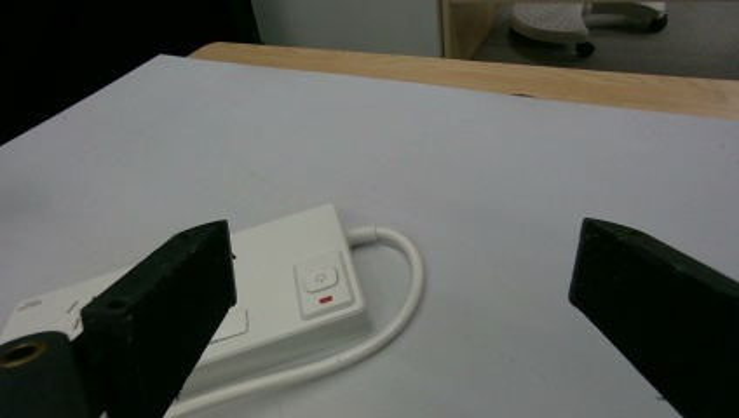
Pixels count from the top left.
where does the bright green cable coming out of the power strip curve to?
the cable isn't green, it's white, and it curves around to the front of the power strip.
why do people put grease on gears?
it cuts down friction and wear where the teeth rub together.
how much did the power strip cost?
can't tell from the photo
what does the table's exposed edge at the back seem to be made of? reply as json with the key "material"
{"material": "wood"}
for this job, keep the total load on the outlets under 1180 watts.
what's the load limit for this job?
1180 watts
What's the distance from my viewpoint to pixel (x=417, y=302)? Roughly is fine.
211 millimetres
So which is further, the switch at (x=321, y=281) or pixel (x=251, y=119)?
pixel (x=251, y=119)
